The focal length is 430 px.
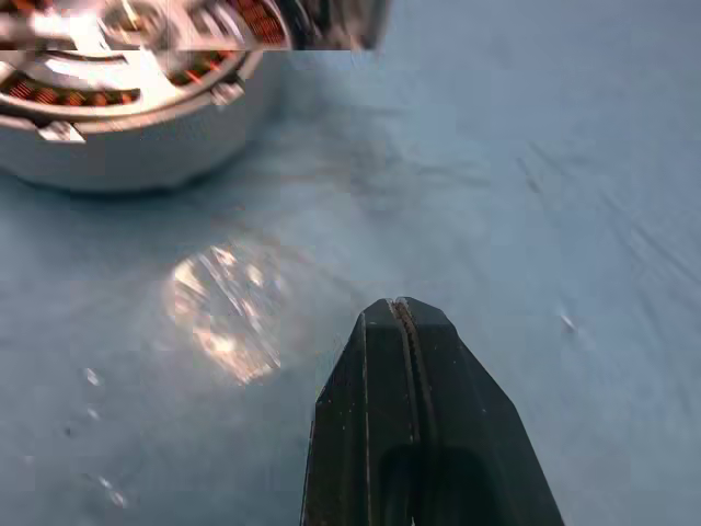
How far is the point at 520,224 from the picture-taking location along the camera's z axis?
152 millimetres

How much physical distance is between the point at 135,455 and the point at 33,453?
0.076ft

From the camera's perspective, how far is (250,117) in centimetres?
12.9

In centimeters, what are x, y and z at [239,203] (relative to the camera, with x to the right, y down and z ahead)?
(-3.3, -1.9, 13.5)

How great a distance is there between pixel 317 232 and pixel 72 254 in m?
0.070

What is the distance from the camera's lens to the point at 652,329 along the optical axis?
145mm

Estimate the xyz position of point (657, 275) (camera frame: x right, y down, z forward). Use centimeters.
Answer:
(11.1, 0.4, 15.4)

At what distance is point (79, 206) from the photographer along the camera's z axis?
126 mm

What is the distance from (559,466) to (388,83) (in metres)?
0.141

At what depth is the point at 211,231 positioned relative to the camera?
0.130m

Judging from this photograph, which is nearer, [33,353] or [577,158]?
[33,353]

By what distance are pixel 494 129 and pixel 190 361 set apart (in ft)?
0.446

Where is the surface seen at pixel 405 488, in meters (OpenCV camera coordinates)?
(0.008, 0.031, 0.061)

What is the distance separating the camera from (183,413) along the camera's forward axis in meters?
0.111

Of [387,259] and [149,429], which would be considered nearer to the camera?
[149,429]

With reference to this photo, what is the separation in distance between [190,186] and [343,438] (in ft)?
0.329

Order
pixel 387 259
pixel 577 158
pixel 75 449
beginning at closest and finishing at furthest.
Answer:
pixel 75 449 → pixel 387 259 → pixel 577 158

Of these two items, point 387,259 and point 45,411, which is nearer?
point 45,411

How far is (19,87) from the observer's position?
10.3 centimetres

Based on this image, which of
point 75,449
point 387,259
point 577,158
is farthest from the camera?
point 577,158

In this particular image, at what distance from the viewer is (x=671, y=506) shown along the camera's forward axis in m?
0.123

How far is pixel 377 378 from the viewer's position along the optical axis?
6.7 cm
